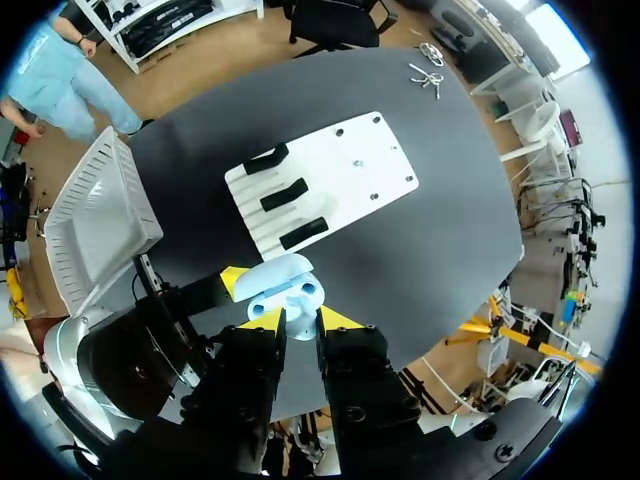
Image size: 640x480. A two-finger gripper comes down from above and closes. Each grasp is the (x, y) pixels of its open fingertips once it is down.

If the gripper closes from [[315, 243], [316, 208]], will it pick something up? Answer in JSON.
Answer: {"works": false, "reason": "blocked"}

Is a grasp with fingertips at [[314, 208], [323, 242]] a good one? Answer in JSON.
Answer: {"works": true}

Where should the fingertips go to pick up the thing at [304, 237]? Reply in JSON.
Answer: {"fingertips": [[305, 211], [326, 239]]}

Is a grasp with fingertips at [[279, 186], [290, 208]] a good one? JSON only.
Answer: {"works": true}

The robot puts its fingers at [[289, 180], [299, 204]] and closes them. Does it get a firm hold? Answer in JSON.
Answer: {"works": true}

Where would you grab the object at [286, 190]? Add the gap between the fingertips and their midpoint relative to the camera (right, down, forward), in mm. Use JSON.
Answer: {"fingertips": [[277, 185], [290, 210]], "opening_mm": 42, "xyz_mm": [-35, -52, 307]}

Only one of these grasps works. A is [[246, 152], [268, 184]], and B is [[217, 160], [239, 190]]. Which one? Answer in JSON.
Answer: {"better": "A", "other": "misses"}

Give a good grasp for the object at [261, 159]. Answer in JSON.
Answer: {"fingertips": [[261, 152], [273, 175]]}

